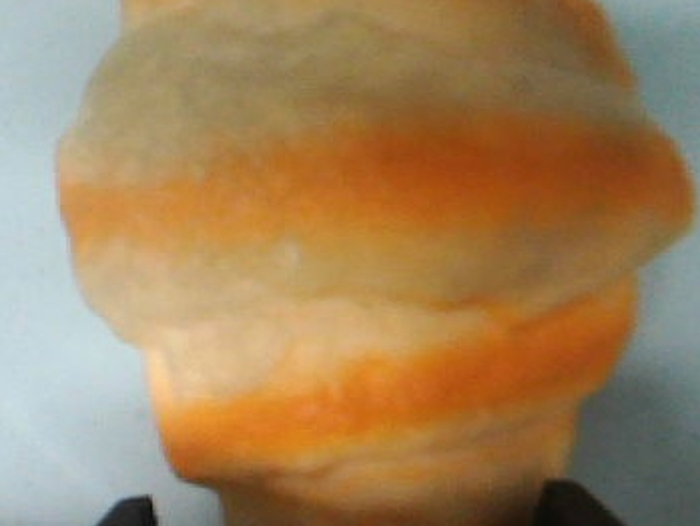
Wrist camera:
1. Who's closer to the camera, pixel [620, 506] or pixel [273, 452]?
Pixel [273, 452], I think.
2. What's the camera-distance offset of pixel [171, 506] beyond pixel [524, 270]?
I'd say 41 mm.
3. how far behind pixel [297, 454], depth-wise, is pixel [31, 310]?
Something like 51 mm.
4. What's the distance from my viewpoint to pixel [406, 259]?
It's 97 mm away.
